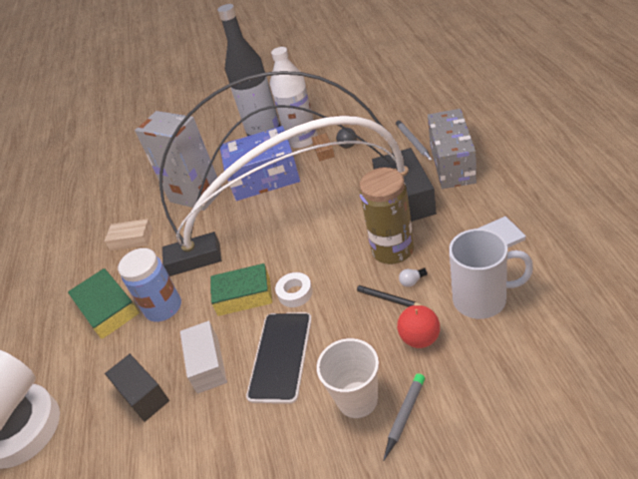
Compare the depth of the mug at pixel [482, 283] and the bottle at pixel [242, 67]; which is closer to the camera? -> The mug.
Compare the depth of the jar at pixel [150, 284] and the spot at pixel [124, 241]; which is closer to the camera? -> The jar at pixel [150, 284].
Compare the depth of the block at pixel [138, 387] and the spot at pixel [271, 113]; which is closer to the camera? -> The block at pixel [138, 387].
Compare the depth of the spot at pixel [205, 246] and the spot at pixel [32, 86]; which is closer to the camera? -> The spot at pixel [205, 246].
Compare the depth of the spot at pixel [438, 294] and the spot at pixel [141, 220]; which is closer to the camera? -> The spot at pixel [438, 294].
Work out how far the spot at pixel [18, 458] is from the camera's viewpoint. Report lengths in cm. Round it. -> 86 cm.
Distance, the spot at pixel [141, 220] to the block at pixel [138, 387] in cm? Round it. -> 41 cm.
